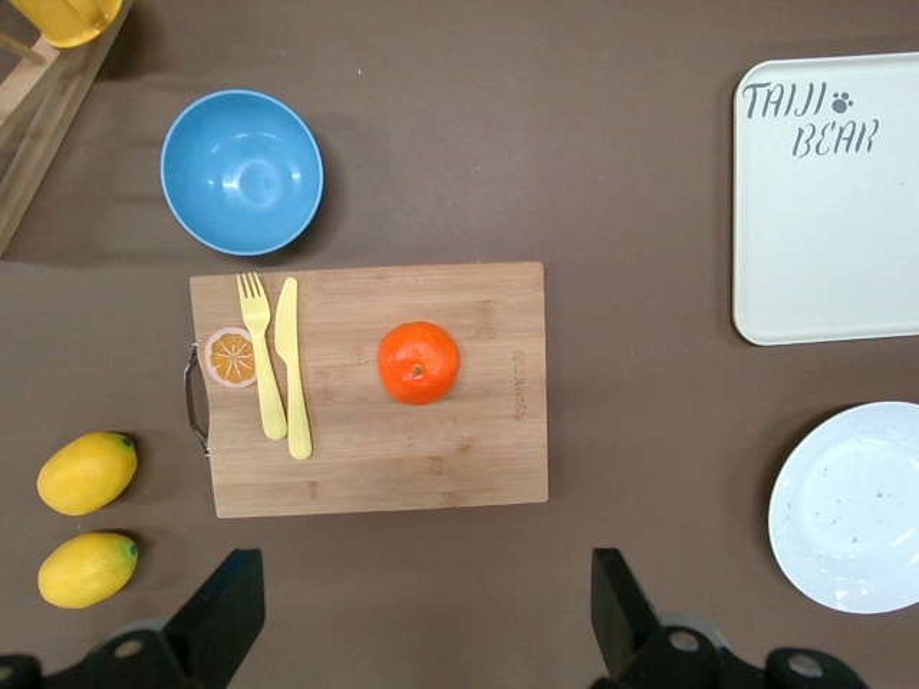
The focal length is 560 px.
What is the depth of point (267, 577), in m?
0.569
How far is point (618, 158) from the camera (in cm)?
52.5
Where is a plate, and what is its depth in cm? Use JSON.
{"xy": [843, 505], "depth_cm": 57.6}
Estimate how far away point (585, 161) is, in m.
0.525
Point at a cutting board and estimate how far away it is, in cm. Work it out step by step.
Pixel: (470, 448)
Opposite edges: (208, 396), (545, 382)
Size in the image = sqrt((545 - 208)^2 + (396 - 382)^2) = 337 px
Actual size: about 32.3 cm
Distance from the camera = focal length * actual size / size in the image = 560 * 32.3 / 337 = 53.7 cm
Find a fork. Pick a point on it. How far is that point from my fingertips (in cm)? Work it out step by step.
Where the fingertips would meet: pixel (429, 561), depth: about 16.4 cm
Fork: pixel (256, 312), depth: about 51.6 cm
Ahead = object depth - fingertip depth = 51.6 - 16.4 = 35.2 cm
Right of the fingertips: about -18.3 cm
Down from the fingertips: about -9.8 cm
Straight-line distance = sqrt(ahead^2 + right^2 + down^2) = sqrt(35.2^2 + (-18.3)^2 + (-9.8)^2) = 40.9 cm
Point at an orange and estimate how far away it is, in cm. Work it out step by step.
Pixel: (420, 355)
Opposite edges: (419, 322), (419, 404)
Size in the image = 404 - 322 = 82 px
Actual size: about 7.2 cm
Distance from the camera = focal length * actual size / size in the image = 560 * 7.2 / 82 = 49.2 cm
